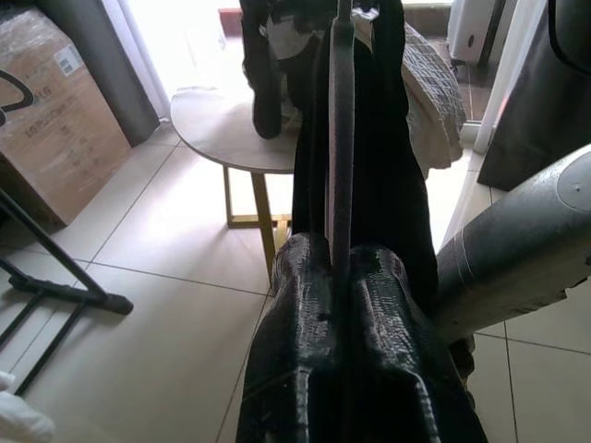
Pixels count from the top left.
Say whether the grey bar at pixel 341,138 is located less than 150 mm from the camera that shot this. Reply YES or NO. If something is missing from the image, reply 'missing'.
=> YES
Depth-wise, point 99,17 or the round table at pixel 230,138: which comes first? If something is missing from the image, reply 'missing'.
=> round table at pixel 230,138
